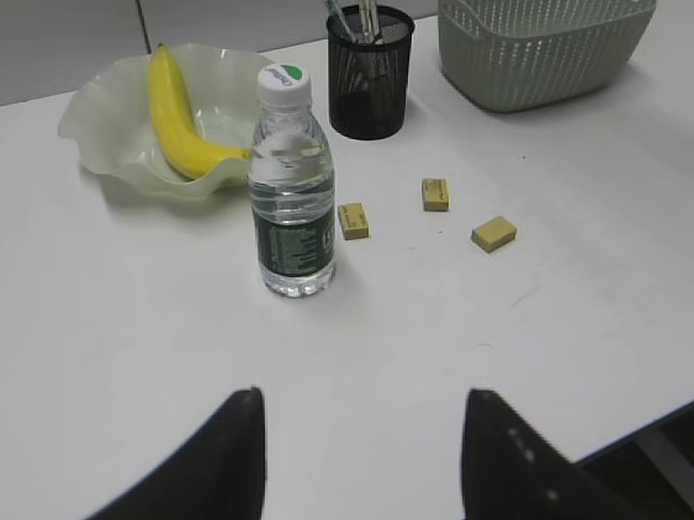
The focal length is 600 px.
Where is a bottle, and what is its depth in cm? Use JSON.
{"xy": [291, 194], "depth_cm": 38.0}
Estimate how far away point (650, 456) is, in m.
1.088
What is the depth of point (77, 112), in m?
0.544
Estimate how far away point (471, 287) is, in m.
0.467
